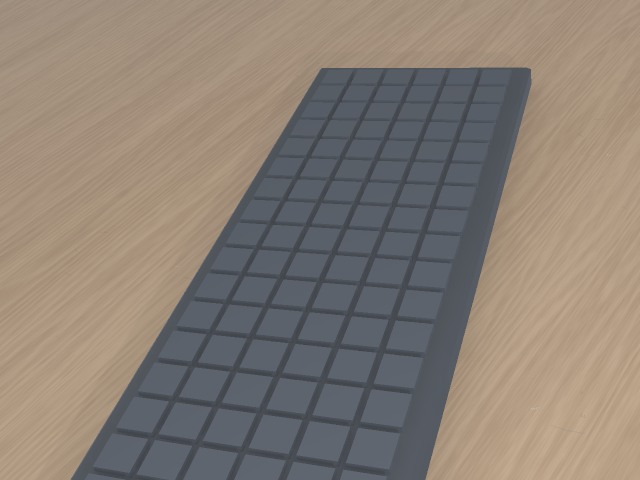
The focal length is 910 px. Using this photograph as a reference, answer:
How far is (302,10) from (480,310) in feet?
1.158

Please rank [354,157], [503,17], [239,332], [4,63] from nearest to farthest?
[239,332]
[354,157]
[503,17]
[4,63]

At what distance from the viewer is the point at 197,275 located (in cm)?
42.6

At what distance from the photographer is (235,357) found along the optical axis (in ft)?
1.230

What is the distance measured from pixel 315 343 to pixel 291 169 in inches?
5.13

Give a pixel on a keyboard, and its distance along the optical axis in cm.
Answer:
(330,291), 39.7 cm

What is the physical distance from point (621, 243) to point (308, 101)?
8.16 inches

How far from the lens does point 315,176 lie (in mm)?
469

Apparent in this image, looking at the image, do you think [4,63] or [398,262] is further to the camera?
[4,63]

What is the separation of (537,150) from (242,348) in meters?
0.203

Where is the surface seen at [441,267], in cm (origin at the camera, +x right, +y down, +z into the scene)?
(5.3, 1.2, 39.7)

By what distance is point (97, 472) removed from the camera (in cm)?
34.4

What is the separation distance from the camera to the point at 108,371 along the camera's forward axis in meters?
0.406

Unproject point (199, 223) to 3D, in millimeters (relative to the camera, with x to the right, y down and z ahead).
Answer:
(-64, -9, 483)

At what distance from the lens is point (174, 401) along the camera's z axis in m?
0.365

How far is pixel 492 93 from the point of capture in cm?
50.3

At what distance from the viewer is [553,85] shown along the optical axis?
0.531 metres

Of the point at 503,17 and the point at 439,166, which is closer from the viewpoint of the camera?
the point at 439,166
